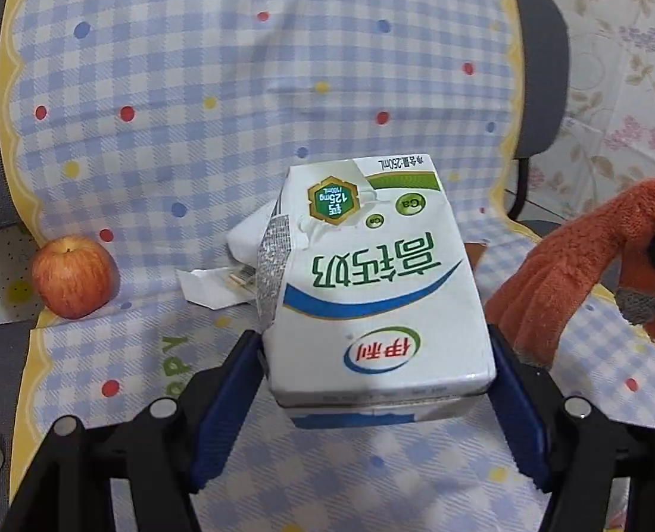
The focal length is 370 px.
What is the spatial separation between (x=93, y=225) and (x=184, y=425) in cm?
29.8

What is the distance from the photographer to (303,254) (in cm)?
13.4

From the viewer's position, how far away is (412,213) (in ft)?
0.444

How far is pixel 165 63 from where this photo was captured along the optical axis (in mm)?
240

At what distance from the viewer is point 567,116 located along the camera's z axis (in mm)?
501

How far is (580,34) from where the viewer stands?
0.414 metres

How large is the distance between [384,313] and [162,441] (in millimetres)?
72

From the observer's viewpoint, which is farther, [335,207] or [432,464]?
[432,464]

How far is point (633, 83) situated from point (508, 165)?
0.968ft

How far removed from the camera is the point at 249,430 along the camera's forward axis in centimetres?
20.6

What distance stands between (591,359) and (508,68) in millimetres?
355

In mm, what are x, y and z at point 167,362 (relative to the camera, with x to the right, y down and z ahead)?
(-120, 72, 247)

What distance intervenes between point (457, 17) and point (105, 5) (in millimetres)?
364

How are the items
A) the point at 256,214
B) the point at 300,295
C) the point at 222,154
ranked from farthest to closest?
the point at 256,214 > the point at 222,154 > the point at 300,295

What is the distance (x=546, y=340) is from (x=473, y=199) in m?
0.351

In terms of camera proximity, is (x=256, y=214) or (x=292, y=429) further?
(x=256, y=214)

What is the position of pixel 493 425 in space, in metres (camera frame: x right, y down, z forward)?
(0.107, 0.108, 0.210)

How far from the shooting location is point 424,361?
95mm

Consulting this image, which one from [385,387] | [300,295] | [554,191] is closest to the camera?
[385,387]

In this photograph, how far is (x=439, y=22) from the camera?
32.5 centimetres

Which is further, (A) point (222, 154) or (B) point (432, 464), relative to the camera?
(A) point (222, 154)

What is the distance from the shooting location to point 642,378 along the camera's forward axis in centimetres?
23.4

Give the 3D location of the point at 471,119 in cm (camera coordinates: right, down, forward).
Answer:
(17.0, -17.5, 39.0)
